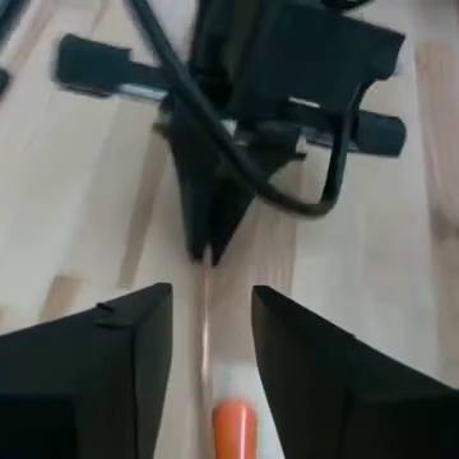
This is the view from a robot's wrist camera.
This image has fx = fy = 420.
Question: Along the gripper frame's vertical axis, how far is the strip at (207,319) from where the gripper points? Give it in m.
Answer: down by 0.069

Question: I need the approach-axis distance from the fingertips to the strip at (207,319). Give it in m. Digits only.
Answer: 0.101

